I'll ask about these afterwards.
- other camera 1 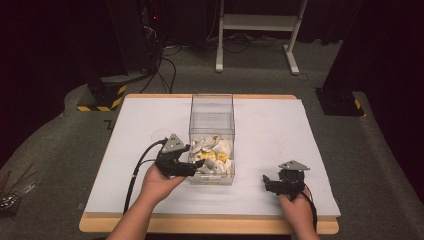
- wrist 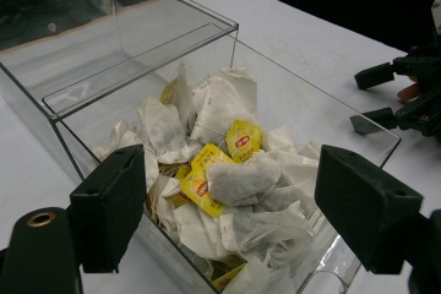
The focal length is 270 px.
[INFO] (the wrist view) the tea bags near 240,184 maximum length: 4.9 cm
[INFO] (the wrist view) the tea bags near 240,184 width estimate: 2.8 cm
